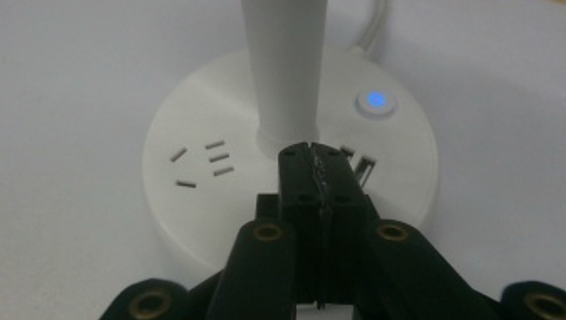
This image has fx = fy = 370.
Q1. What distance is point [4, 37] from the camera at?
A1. 22.3 cm

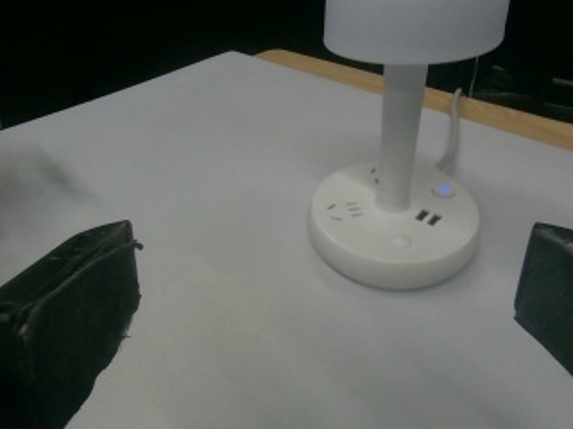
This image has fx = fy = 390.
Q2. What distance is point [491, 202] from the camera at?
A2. 31.3 cm

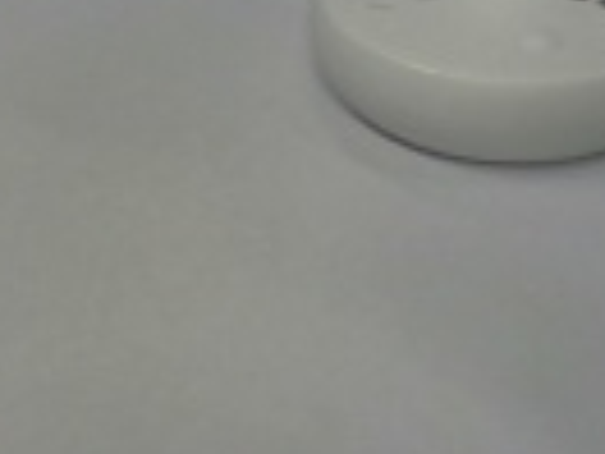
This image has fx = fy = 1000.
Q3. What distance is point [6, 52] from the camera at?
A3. 32.7 cm

